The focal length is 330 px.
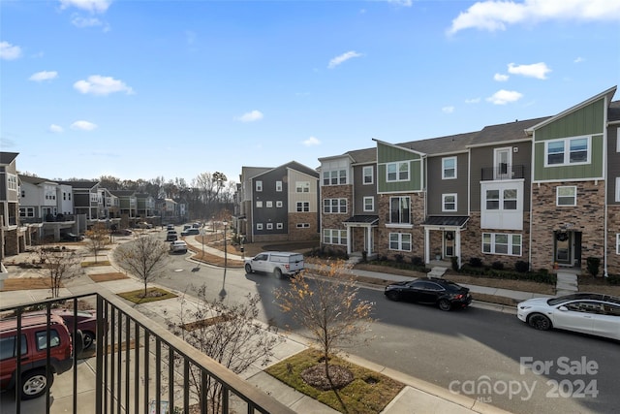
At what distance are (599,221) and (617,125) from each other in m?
5.23

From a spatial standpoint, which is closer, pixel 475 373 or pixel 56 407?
pixel 56 407

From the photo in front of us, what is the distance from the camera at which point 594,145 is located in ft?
59.3

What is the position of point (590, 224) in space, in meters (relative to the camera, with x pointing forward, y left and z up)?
(18.11, -15.29, -0.95)

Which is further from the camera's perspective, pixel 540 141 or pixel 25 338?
pixel 540 141

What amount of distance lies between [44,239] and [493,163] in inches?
1953

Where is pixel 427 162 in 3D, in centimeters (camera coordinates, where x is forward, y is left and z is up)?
(2484, -880, 333)

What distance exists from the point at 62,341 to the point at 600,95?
82.9 ft

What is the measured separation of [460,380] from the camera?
8.59 meters

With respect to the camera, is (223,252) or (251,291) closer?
(251,291)

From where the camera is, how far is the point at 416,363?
31.6ft

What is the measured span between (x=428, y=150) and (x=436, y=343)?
17488mm

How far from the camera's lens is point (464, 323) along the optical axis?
42.6ft

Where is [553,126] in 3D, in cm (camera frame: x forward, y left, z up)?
(1916, -1405, 464)

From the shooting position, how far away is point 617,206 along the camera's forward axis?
17750 mm

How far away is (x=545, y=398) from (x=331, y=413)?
516 centimetres

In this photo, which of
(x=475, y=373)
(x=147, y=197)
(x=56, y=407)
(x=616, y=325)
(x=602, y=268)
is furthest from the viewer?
(x=147, y=197)

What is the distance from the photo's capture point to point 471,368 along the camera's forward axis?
9211 millimetres

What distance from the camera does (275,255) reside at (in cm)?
2220

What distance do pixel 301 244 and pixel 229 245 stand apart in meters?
9.01

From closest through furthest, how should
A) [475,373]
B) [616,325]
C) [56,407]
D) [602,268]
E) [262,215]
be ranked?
[56,407]
[475,373]
[616,325]
[602,268]
[262,215]

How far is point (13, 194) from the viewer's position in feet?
108

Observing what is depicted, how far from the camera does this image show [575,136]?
732 inches
